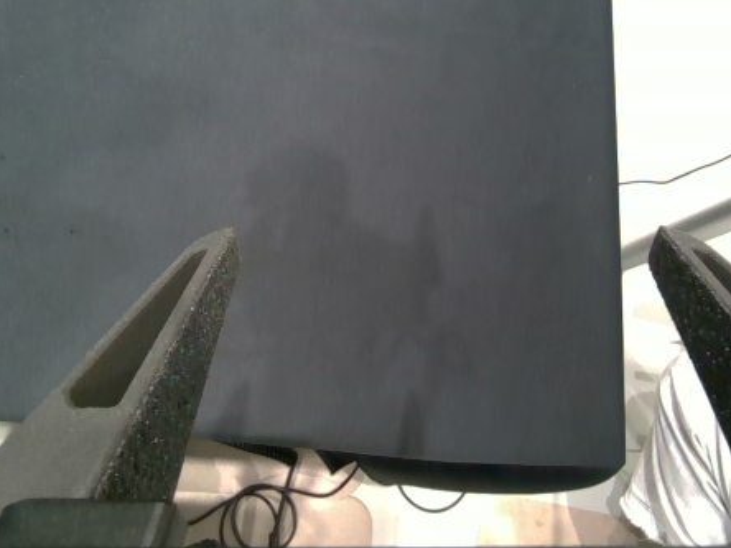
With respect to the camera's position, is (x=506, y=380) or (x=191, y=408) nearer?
(x=191, y=408)

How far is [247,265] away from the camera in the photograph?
0.333m

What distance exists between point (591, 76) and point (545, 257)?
168 mm

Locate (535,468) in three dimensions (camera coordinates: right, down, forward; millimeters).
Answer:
(113, 129, 350)

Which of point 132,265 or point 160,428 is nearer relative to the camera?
point 160,428

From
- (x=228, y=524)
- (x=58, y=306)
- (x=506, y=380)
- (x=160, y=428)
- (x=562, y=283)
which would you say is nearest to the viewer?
(x=160, y=428)

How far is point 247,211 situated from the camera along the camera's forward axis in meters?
0.341

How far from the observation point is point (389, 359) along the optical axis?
1.106ft

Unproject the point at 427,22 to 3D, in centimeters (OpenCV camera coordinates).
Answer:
(4.8, -19.3, 40.5)

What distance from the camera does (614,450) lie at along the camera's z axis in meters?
0.353

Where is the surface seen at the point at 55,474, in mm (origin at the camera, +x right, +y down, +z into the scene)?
(-39, 25, 69)

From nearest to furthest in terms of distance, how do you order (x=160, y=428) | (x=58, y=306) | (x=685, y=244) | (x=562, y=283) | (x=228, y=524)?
(x=160, y=428)
(x=685, y=244)
(x=58, y=306)
(x=562, y=283)
(x=228, y=524)

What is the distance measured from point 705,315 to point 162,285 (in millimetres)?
103

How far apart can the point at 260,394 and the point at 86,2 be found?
27.4 centimetres

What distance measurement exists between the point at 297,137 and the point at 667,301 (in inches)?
11.35

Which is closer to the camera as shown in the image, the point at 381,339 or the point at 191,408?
the point at 191,408

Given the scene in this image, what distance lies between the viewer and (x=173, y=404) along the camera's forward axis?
0.091m

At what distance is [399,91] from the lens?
0.385m

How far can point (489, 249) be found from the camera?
0.370 meters

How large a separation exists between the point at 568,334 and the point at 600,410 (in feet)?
0.181

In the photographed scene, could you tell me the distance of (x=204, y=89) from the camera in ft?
1.162

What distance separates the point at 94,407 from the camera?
0.084 meters

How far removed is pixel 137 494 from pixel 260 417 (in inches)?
9.55
